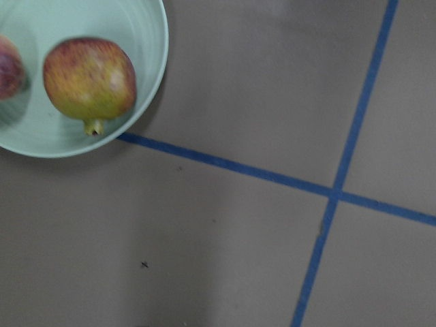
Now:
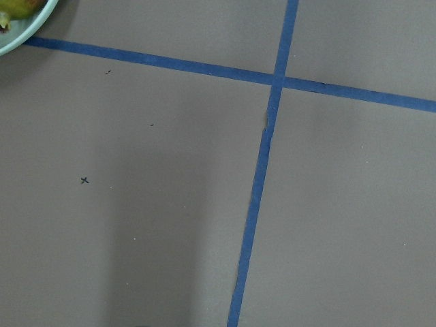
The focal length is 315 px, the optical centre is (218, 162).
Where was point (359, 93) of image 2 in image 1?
[407, 213]
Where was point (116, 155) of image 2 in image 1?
[178, 245]
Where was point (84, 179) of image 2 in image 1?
[144, 264]
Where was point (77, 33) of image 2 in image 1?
[154, 130]
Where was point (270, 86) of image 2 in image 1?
[327, 198]
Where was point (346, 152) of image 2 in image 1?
[391, 266]
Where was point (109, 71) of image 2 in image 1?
[180, 168]
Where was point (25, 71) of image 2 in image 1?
[102, 159]
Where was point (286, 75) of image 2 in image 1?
[343, 190]
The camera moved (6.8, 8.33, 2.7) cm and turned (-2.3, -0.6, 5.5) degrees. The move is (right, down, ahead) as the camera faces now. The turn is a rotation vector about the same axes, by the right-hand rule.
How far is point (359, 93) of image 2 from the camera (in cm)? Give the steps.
In image 1: (407, 213)
Lens distortion: small
Without the rotation = (407, 213) rotated by (2.3, 0.6, -5.5) degrees = (414, 182)
Parallax in y = 182 - 93 = 89 px
Pixels from centre = 182 - 162 = 20 px
Depth = (focal length * move down - pixels from centre * move ahead) / parallax = (315 * 8.33 - 20 * 2.7) / 89 = (2623.95 - 54) / 89 = 2569.95 / 89 = 28.9 cm
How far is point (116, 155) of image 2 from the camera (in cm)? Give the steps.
In image 1: (178, 245)
Lens distortion: small
Without the rotation = (178, 245) rotated by (2.3, 0.6, -5.5) degrees = (189, 235)
Parallax in y = 235 - 155 = 80 px
Pixels from centre = 235 - 162 = 73 px
Depth = (focal length * move down - pixels from centre * move ahead) / parallax = (315 * 8.33 - 73 * 2.7) / 80 = (2623.95 - 197.1) / 80 = 2426.85 / 80 = 30.3 cm
